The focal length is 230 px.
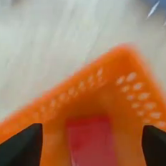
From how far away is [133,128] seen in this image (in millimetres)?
183

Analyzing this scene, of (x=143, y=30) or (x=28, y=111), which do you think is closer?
(x=28, y=111)

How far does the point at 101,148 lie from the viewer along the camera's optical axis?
0.545 ft

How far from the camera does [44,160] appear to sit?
0.595 ft

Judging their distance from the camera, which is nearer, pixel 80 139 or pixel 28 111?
pixel 28 111

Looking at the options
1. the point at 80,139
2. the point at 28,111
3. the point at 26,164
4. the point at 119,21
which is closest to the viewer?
the point at 26,164

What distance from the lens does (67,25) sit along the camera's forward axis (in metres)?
0.184

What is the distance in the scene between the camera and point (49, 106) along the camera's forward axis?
5.79 inches

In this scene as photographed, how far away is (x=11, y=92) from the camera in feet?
0.603

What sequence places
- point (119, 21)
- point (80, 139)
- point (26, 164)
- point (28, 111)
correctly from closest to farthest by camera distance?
point (26, 164) < point (28, 111) < point (80, 139) < point (119, 21)

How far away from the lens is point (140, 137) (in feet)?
0.602

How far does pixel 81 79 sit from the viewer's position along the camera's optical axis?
13.5 cm

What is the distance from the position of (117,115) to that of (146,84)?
0.055 m

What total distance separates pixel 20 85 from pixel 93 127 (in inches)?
2.65

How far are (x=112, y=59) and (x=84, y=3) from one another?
0.075 meters

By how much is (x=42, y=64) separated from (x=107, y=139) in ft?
0.253

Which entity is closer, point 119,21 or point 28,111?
point 28,111

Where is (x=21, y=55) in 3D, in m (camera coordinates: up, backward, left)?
(0.022, -0.184, 0.050)

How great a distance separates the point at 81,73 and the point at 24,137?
0.055 m

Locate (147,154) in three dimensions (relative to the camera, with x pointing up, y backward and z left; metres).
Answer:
(-0.031, -0.101, -0.028)

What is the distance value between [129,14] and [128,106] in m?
0.071

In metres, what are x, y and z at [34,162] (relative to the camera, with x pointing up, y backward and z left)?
(-0.031, -0.089, 0.019)

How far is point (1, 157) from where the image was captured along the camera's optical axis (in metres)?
0.068
